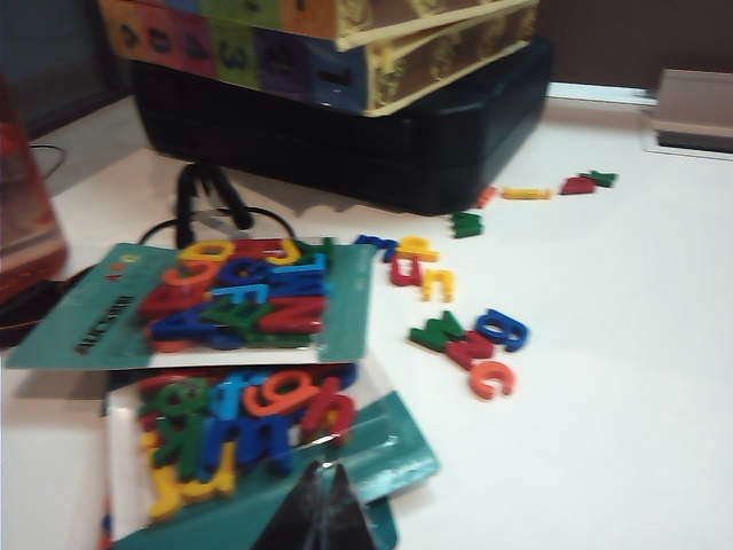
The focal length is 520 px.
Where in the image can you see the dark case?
[378, 138]

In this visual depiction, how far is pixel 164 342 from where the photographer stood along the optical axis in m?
0.263

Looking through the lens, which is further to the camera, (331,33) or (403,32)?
(403,32)

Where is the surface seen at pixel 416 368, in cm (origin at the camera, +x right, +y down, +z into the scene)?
(2.2, 5.1, 28.9)

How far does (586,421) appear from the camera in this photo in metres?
0.258

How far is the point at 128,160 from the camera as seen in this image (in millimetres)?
531

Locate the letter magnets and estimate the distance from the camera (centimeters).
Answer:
(458, 334), 30.2 centimeters

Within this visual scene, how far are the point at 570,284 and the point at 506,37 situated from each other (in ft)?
0.857

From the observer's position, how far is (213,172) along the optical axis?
0.386 meters

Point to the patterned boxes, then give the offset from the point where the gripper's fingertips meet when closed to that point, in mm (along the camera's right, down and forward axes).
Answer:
(343,40), offset (-11, -180, 220)

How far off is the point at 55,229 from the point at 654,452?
14.96 inches

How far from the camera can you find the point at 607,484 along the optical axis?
23.1 cm

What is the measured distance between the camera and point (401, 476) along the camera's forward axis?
0.220m

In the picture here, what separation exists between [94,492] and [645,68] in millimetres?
670

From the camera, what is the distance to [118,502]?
21.1 centimetres

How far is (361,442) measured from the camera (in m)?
0.229

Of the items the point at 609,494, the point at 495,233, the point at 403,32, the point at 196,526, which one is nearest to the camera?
the point at 196,526

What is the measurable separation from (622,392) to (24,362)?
0.304m

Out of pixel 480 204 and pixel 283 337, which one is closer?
pixel 283 337

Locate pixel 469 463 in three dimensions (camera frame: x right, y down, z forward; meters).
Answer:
(0.043, 0.086, 0.240)
